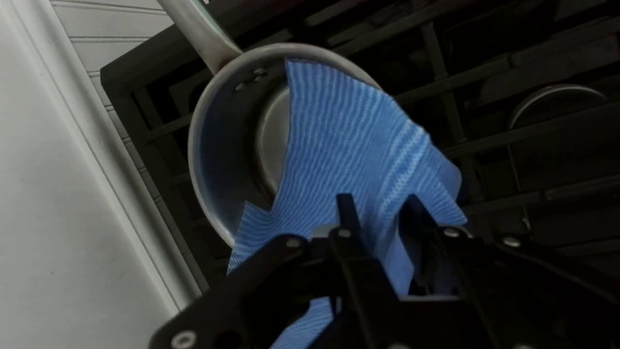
Prompt: Find the depth of the point at (144, 101). Answer in centimetres. Leave out the unit.
Response: 35.7

Prompt: How far off is the point at (67, 140) from whoever took this picture, in centimetres? Leave out the unit.
Response: 40.9

Prompt: I'd like to know which is nearer the camera: the point at (310, 47) or the point at (87, 230).
Response: point at (310, 47)

Prompt: Tell me the distance from the viewpoint to the point at (87, 98). Answer in centimetres. Leave out the unit.
Response: 42.1

Prompt: What is the true 3D distance from the point at (67, 140) to the point at (87, 98), in centimetres? Leave out the unit.
Response: 5.4

Prompt: What's the distance from my viewpoint to the point at (174, 29), in centimetres? Leave out the unit.
Response: 31.2

